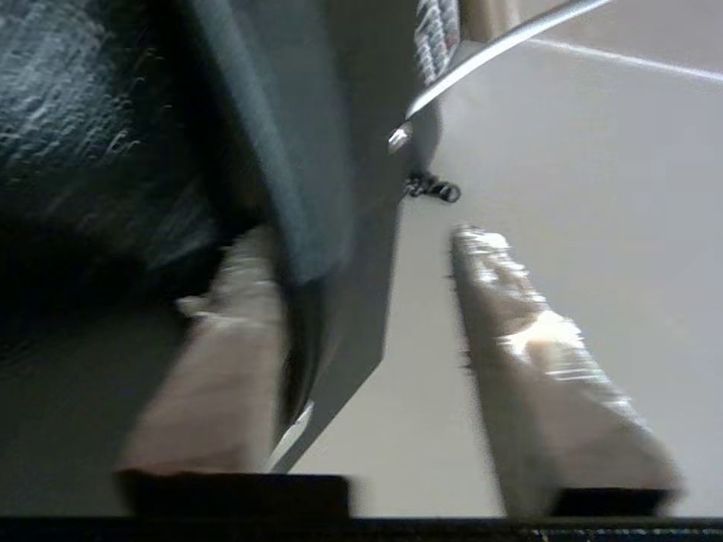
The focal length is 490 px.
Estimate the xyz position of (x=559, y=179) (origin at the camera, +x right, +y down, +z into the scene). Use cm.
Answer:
(16.4, -7.6, 41.6)

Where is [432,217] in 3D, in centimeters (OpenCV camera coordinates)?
(6.4, -4.9, 44.8)

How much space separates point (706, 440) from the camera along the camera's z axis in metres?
0.348

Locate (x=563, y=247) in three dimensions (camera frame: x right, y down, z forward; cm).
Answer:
(16.4, -1.9, 40.5)

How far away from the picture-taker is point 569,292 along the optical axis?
39.6 cm

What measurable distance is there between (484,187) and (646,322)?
165mm

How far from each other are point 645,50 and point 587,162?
3.54 inches

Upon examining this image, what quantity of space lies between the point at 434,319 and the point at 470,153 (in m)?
0.154

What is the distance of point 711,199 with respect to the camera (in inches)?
14.80

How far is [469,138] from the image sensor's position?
17.72 inches

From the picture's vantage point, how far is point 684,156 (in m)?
0.387

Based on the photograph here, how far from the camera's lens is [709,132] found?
38.3cm

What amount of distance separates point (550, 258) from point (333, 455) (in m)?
0.255

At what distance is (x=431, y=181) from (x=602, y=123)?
0.479ft

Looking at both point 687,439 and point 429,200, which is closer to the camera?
point 687,439

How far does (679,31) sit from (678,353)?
22.8 centimetres

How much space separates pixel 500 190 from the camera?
1.415ft

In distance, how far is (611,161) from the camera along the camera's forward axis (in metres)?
0.404

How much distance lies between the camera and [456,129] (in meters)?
0.456
